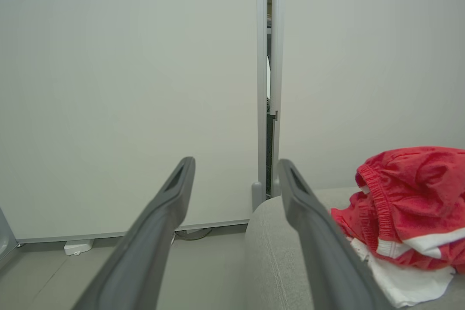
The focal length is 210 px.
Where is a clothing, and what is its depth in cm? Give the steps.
Pixel: (420, 202)
Opposite edges: (413, 147), (413, 266)
Apparent span = 266 - 147 = 119 px
Physical span: about 14.2 cm
Distance from the camera = focal length * physical span / apparent span = 210 * 14.2 / 119 = 25.1 cm
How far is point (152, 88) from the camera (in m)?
0.64
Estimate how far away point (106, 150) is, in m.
0.69
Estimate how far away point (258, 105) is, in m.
0.69
